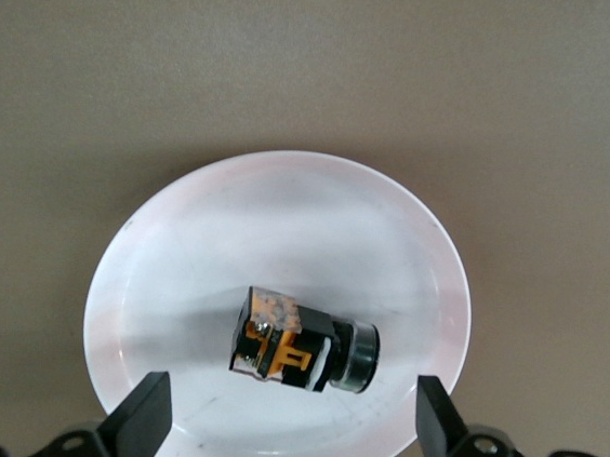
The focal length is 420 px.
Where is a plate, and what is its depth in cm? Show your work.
Position in the image: (316, 228)
Edge pixels: (84, 320), (469, 320)
Apparent size = 469 - 84 = 385 px
Real size ≈ 18.5 cm
Depth = focal length · real size / apparent size = 420 · 18.5 / 385 = 20.2 cm
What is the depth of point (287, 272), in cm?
21.3
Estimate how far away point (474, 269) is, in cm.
22.9
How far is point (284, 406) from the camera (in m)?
0.233
